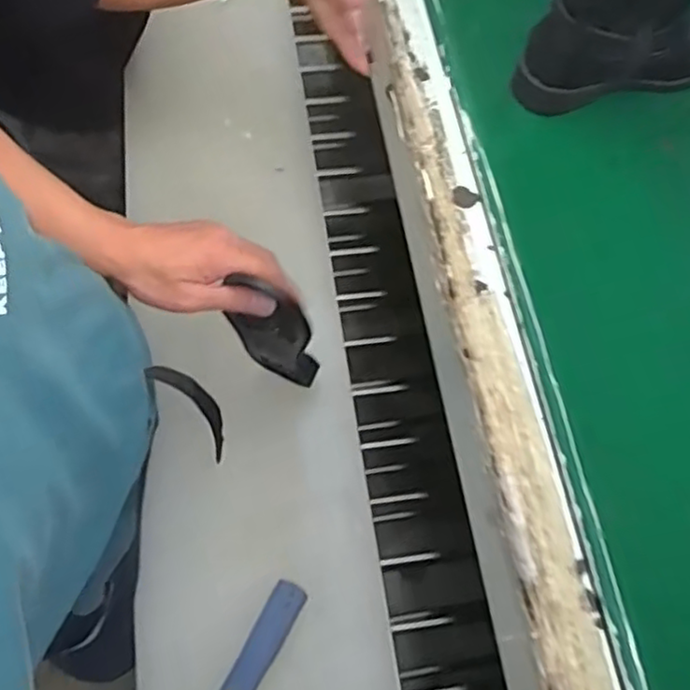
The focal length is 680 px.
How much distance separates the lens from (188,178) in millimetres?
875

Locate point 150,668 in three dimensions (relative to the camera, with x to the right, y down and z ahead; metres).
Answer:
(-0.185, 0.301, 0.666)

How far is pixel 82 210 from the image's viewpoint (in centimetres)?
53.2

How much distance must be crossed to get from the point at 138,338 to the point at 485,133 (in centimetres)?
36.3

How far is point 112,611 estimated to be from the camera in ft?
2.120

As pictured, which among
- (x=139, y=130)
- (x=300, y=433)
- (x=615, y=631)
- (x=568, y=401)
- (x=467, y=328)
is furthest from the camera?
(x=139, y=130)

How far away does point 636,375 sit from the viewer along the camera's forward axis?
517mm

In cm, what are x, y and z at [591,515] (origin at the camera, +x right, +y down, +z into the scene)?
(14.9, 10.2, 43.7)

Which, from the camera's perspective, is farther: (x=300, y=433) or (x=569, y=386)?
(x=300, y=433)

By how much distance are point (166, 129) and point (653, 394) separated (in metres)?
0.686

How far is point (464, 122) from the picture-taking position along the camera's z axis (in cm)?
54.5

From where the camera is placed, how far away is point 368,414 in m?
1.046

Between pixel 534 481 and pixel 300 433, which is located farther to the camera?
pixel 300 433

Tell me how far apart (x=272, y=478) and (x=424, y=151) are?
0.388m

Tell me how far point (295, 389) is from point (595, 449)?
0.356 metres

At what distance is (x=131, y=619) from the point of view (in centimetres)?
65.7

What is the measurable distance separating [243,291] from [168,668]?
1.227ft

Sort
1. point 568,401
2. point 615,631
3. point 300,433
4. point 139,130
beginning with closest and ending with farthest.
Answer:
point 615,631
point 568,401
point 300,433
point 139,130

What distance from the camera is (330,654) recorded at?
26.14 inches

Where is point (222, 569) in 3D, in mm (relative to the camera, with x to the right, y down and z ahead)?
(-124, 222, 704)

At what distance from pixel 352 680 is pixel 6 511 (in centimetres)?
46.1

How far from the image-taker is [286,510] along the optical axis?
0.725m

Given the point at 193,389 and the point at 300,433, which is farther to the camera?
the point at 300,433
